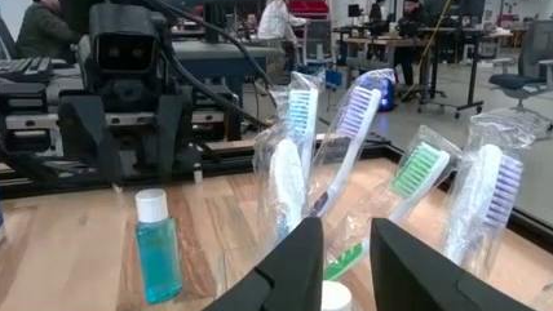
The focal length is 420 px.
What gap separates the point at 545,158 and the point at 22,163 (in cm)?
384.4

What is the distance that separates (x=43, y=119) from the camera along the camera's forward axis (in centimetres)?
33.7

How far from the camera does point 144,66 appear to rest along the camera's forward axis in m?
0.364

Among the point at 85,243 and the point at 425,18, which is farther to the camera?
the point at 425,18

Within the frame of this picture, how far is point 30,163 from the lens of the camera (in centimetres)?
56.4

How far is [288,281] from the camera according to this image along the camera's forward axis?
0.069 metres

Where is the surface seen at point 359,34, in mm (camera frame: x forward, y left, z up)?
(5464, -1108, 1598)

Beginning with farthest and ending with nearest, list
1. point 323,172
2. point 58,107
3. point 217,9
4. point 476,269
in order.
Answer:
1. point 217,9
2. point 58,107
3. point 323,172
4. point 476,269

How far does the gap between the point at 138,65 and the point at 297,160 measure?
204mm

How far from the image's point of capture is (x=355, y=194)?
1.807 ft

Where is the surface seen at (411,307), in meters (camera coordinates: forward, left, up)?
(0.073, -0.024, -0.027)

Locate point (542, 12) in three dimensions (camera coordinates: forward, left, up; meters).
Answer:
(5.388, -3.585, 1.936)

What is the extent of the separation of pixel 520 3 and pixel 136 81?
644.8cm

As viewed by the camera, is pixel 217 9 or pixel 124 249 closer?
pixel 124 249

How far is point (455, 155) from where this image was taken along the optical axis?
0.194m

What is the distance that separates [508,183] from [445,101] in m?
5.294

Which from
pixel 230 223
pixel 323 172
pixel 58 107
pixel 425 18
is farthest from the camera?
pixel 425 18

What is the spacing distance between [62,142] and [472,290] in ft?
1.131

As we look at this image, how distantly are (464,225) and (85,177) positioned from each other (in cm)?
54.3

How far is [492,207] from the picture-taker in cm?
14.0

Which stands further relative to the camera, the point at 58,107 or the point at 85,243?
the point at 85,243

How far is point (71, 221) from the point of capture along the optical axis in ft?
1.623

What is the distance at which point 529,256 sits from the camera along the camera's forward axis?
1.296ft
